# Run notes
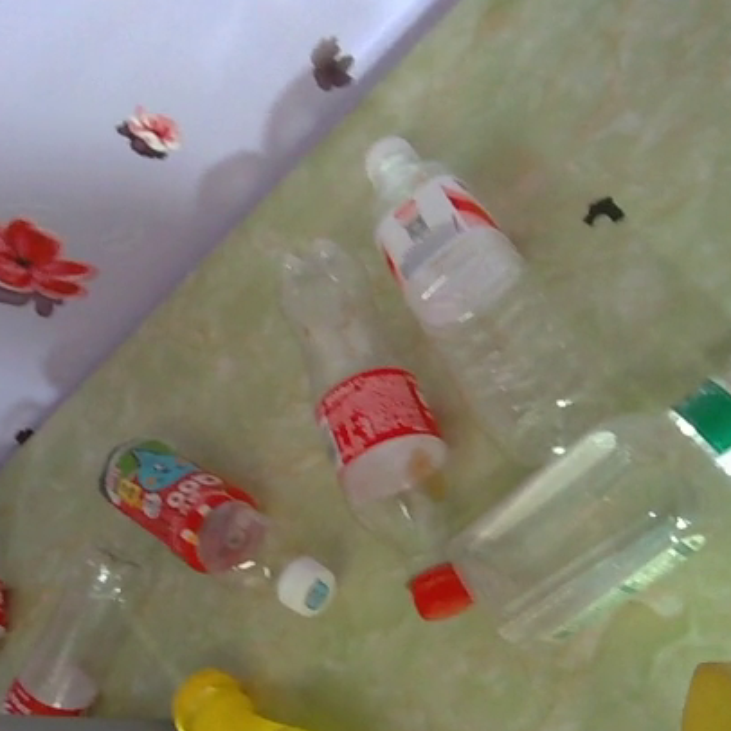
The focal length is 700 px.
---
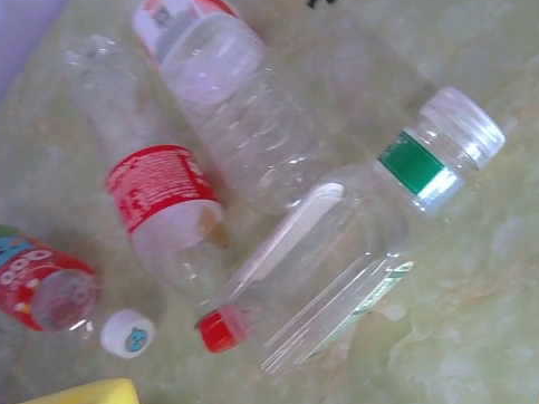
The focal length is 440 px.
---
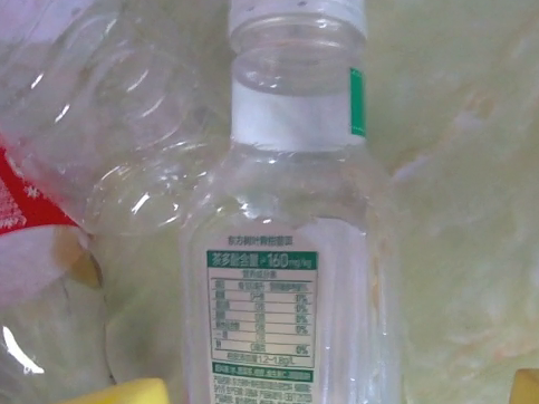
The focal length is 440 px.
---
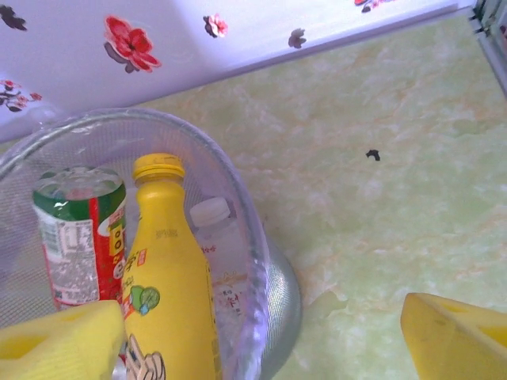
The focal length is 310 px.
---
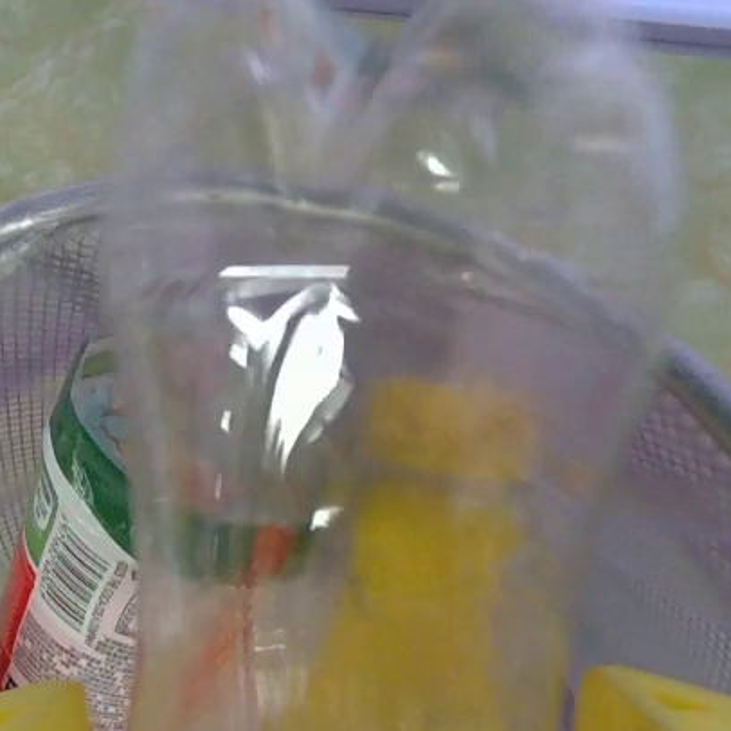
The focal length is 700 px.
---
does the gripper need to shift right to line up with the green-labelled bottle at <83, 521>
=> No
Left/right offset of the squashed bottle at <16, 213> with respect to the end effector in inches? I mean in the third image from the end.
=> Left: 4.4 in
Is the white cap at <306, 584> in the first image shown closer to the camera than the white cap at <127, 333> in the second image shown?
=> No
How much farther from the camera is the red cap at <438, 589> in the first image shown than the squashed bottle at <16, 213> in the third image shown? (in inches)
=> 7.4 in
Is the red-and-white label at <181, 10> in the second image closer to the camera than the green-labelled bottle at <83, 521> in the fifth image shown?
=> No
